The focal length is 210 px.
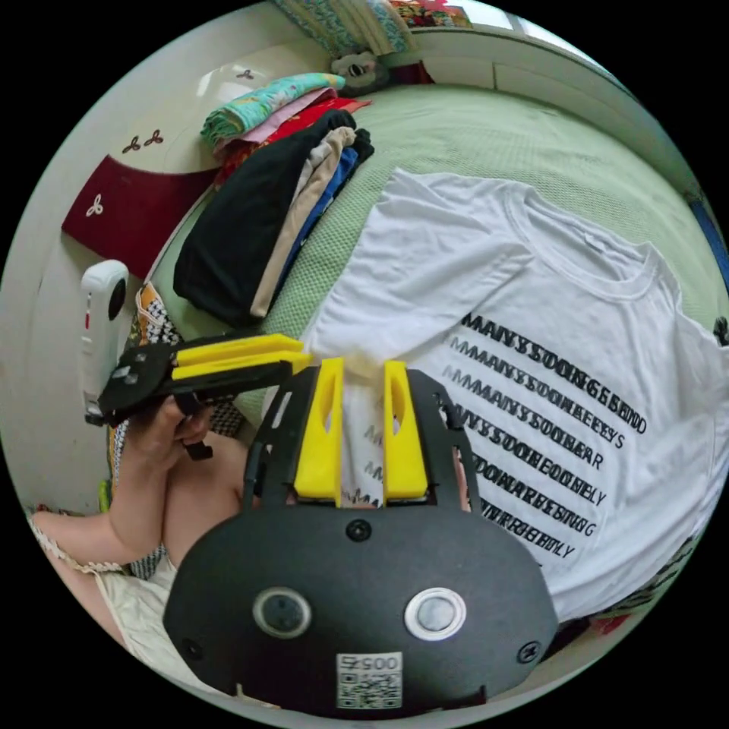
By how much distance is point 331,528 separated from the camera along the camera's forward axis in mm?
45

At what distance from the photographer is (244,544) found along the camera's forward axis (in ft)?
0.126

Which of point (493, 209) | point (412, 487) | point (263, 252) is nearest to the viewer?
point (412, 487)

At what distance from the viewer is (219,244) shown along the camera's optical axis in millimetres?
242

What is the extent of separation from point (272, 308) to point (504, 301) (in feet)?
0.901

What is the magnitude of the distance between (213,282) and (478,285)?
34.1cm

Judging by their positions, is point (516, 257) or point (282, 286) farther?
point (282, 286)

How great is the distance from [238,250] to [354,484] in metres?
0.322

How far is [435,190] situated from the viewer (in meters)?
0.204

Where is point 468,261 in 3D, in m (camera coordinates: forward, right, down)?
(0.177, 0.100, -0.104)

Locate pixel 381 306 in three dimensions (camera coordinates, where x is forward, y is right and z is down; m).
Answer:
(0.196, 0.014, -0.059)

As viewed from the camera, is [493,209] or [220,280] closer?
[493,209]

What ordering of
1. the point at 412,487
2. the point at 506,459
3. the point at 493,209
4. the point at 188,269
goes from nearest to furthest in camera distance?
the point at 412,487
the point at 506,459
the point at 493,209
the point at 188,269

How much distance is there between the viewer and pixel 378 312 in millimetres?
196

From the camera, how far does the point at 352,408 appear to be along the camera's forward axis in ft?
0.617

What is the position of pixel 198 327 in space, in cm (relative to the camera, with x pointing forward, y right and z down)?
(34.1, -33.4, -8.2)

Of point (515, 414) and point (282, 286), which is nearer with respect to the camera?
point (515, 414)

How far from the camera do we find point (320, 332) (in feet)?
0.668

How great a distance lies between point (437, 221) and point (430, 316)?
116 mm

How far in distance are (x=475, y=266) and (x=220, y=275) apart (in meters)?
0.322

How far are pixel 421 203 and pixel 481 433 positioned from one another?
25.1 centimetres

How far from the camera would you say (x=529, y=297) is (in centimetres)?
15.3

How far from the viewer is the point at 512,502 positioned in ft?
0.400
